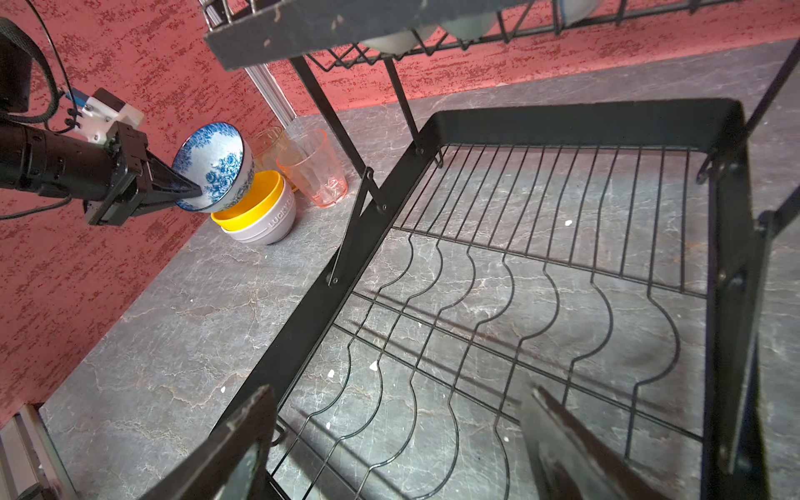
Carrying the dish rack at (540,257) to the blue-white floral bowl at (215,162) means a horizontal move to the left in the frame.
Considering only the image's vertical axis, the way the blue-white floral bowl at (215,162) lies from the dish rack at (540,257) is up.
